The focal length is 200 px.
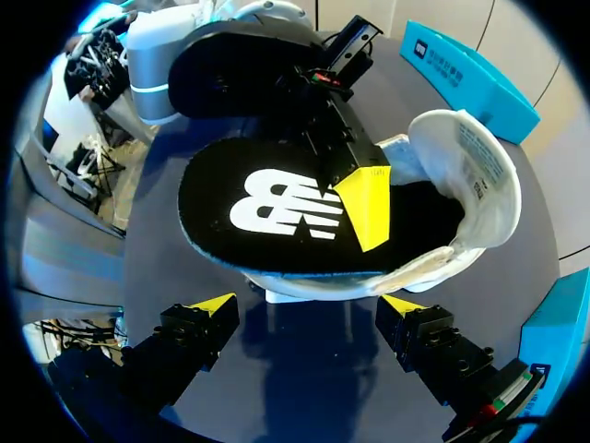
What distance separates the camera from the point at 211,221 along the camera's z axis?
0.063 m

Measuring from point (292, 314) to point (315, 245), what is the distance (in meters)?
0.127

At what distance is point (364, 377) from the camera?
6.02 inches

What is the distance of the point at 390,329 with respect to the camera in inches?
3.27

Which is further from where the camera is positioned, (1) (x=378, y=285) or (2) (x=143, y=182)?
(2) (x=143, y=182)

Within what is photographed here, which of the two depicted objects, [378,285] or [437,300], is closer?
[378,285]

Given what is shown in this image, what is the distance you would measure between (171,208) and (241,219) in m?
0.227

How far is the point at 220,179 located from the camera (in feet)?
0.228

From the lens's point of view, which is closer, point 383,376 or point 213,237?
point 213,237

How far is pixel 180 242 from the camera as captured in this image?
0.205 meters

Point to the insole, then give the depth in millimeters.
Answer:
(267, 213), 74 millimeters

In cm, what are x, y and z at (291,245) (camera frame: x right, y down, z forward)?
(-0.6, 0.7, 7.6)

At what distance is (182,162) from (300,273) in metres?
0.283

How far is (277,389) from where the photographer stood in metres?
0.151

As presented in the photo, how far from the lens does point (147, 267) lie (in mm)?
195

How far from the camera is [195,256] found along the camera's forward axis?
199mm

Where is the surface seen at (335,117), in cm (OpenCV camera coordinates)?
(1.3, -5.4, 8.5)

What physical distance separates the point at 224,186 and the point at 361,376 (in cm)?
21.1

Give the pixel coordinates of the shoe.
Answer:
[466,190]
